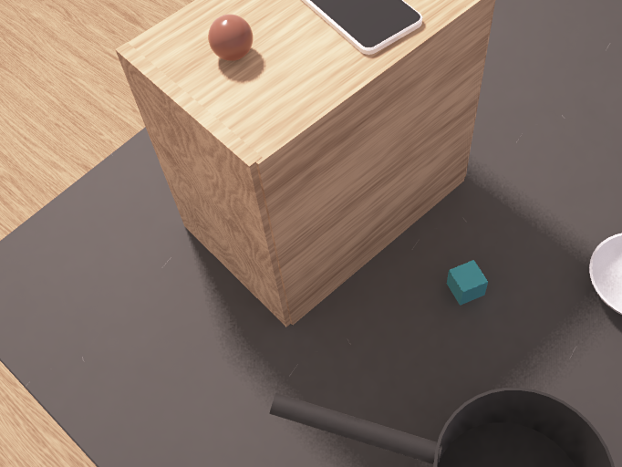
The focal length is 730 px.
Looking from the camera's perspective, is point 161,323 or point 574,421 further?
point 161,323

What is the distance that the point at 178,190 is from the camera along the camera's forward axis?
2.954ft

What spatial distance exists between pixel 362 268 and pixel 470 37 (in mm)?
320

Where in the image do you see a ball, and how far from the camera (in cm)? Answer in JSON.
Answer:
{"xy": [230, 37], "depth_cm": 68.3}

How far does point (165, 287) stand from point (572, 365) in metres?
0.508

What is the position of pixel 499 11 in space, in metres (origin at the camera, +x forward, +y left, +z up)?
(1.188, -0.302, 0.356)

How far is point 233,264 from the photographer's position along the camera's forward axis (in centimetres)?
91.9

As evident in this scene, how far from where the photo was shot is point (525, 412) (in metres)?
0.786

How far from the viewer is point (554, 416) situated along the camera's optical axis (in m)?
0.763

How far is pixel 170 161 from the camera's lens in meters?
0.846

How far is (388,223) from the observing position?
918 millimetres

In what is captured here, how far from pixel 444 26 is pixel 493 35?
1.570ft

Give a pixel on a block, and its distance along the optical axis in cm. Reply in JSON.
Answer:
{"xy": [467, 282], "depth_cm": 88.4}

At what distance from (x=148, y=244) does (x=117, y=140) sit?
1449 millimetres

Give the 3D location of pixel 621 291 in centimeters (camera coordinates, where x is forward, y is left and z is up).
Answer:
(89.6, -37.7, -7.0)

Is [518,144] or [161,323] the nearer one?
[161,323]

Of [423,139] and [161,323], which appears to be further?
[161,323]

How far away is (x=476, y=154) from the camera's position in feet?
3.389

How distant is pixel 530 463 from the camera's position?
2.596ft
